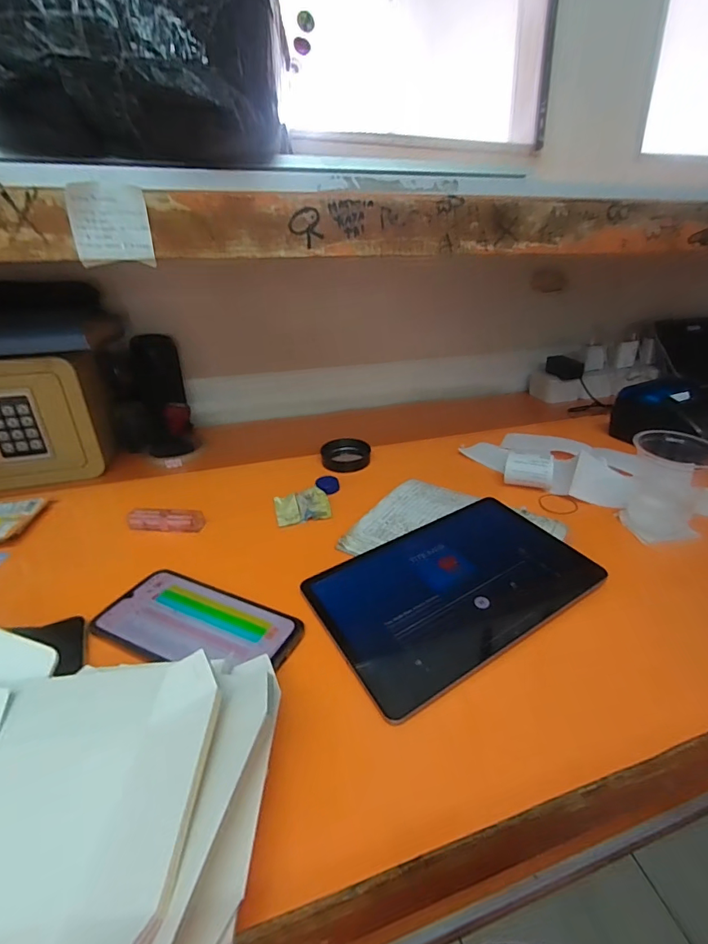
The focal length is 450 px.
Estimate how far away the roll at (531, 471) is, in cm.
59.2
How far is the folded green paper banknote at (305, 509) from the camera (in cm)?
55.9
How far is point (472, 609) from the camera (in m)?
0.426
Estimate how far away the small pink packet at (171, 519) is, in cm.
52.0
